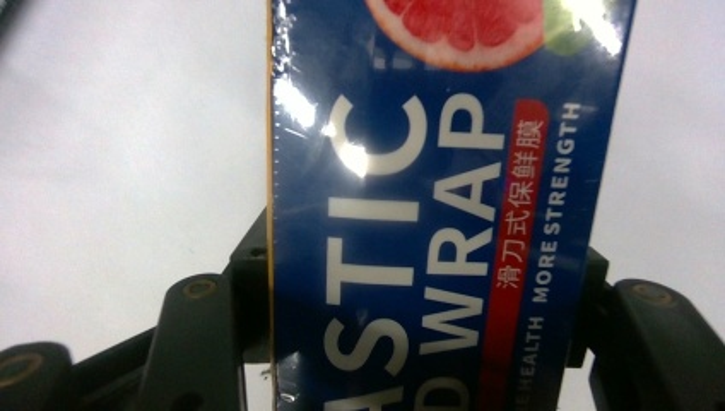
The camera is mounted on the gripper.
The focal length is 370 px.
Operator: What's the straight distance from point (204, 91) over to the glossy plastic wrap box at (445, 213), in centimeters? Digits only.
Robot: 18.1
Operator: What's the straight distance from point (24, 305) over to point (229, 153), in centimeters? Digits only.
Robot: 13.7
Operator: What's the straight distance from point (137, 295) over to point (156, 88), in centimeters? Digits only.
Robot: 11.0
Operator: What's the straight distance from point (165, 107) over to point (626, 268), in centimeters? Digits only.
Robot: 26.3
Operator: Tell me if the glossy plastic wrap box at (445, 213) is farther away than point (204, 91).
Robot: no
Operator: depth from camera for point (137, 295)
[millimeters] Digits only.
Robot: 198
